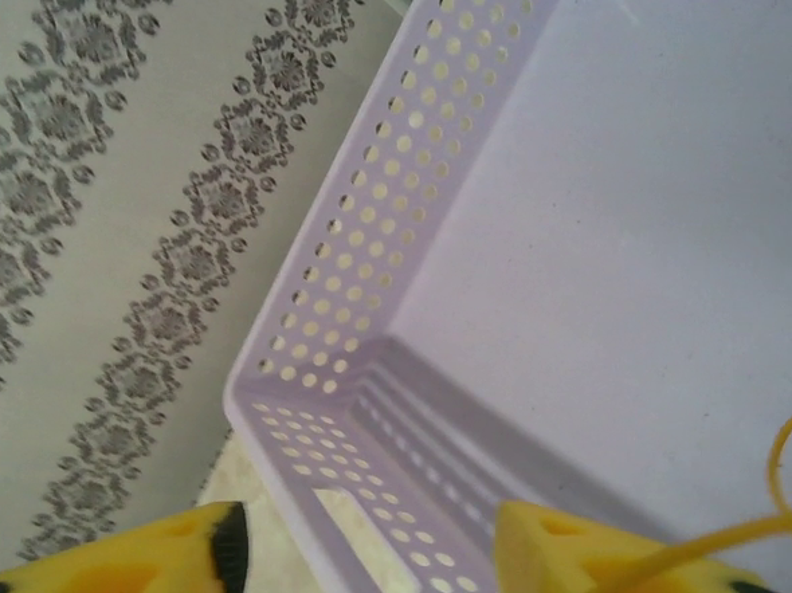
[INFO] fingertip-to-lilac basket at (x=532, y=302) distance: 19 centimetres
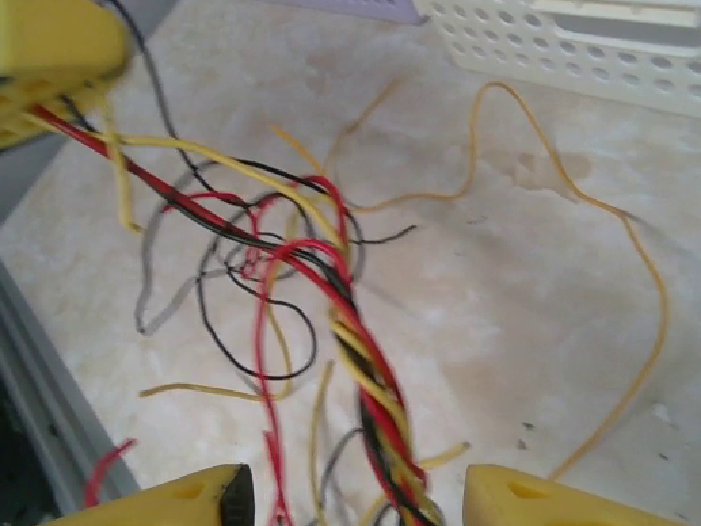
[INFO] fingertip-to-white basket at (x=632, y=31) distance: 22 centimetres
